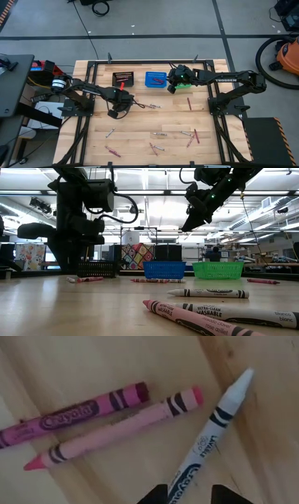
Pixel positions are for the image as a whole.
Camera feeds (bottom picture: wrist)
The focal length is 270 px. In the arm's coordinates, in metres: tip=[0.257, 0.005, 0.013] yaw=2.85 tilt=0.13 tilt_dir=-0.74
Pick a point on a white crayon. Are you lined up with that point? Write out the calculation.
White crayon: at (206, 449)
Spot straight below the gripper: (196, 480)
Offset right in the image ≈ 0.005 m
Offset up in the image ≈ 0.016 m
Image right, in the arm's axes = (cos(yaw), sin(yaw)) = (cos(2.85), sin(2.85)) = (-0.958, 0.287)
Image up, in the arm's axes = (-sin(yaw), cos(yaw)) = (-0.287, -0.958)
Move = offset right × image right + offset up × image up = 0.005 × (-0.958, 0.287) + 0.016 × (-0.287, -0.958) = (-0.009, -0.014) m
Goal = tip + move = (0.257, 0.005) + (-0.009, -0.014) = (0.248, -0.009) m
Length of the move = √((-0.009)² + (-0.014)²) = 0.017 m
Lined up (within 0.02 m)? 0.017 < 0.02, so yes
